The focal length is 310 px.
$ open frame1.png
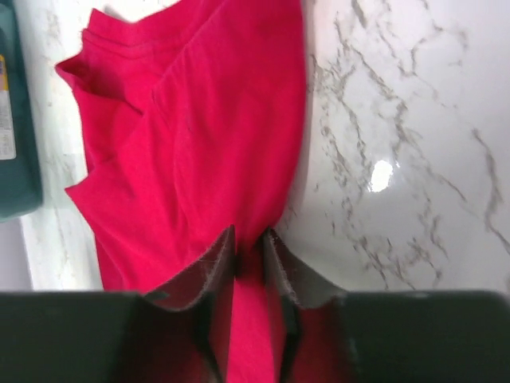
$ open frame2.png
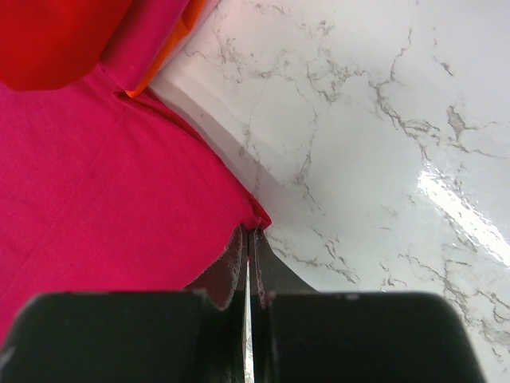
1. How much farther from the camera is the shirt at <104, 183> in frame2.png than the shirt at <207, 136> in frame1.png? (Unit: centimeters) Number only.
4.0
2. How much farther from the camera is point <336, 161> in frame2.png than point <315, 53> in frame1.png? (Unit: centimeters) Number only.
2.6
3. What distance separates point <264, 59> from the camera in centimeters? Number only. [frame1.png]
12.8
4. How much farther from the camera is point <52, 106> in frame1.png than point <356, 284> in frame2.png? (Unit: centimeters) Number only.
20.0
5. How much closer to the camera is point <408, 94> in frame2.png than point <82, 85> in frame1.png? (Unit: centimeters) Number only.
10.7
